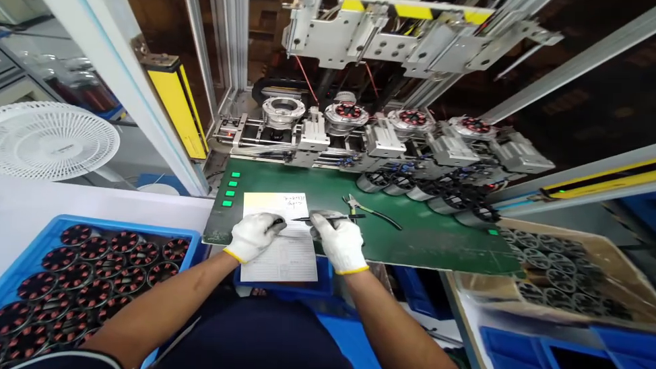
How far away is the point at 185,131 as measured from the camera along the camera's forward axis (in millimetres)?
300

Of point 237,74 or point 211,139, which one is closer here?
point 211,139

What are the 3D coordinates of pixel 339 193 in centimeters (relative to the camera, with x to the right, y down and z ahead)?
(2.6, 3.1, 60.4)

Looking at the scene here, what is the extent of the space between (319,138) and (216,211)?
0.327 m

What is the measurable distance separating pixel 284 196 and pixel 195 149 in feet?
0.879

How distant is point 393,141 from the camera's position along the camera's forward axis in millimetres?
486

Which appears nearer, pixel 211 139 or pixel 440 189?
pixel 211 139

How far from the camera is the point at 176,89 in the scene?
213mm

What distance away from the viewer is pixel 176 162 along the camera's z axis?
40.8cm

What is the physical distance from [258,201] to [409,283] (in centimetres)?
93.3

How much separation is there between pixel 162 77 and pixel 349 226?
408 mm

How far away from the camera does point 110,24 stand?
12.3 cm

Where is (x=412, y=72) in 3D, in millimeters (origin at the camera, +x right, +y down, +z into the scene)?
(226, -407, 626)

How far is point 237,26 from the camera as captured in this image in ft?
2.133

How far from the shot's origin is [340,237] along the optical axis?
15.44 inches

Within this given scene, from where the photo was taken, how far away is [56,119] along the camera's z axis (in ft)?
0.960

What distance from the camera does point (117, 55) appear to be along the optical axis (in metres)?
0.150

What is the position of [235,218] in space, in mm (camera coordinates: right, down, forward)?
(-214, 108, 476)

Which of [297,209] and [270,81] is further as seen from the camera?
[270,81]

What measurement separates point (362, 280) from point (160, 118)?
463 millimetres

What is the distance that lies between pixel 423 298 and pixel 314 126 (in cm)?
103.5
